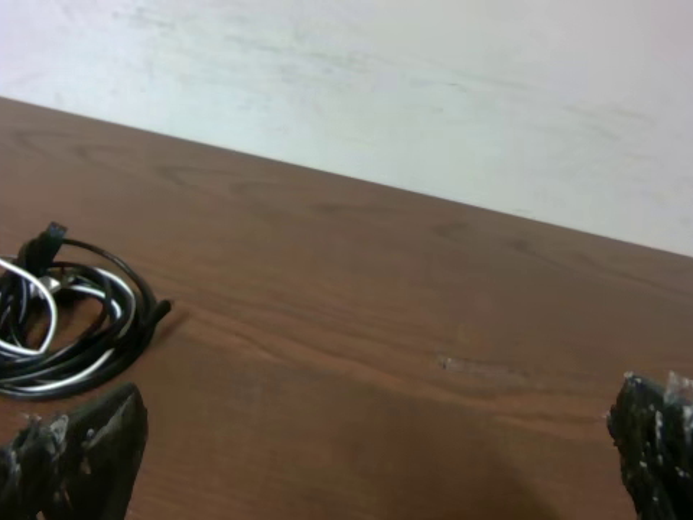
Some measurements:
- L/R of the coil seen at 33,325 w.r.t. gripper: left
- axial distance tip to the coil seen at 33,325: 19.4 centimetres
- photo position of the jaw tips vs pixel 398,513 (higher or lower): higher
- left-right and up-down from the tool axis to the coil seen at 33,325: left 22.9 centimetres; down 10.1 centimetres
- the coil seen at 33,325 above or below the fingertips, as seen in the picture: above
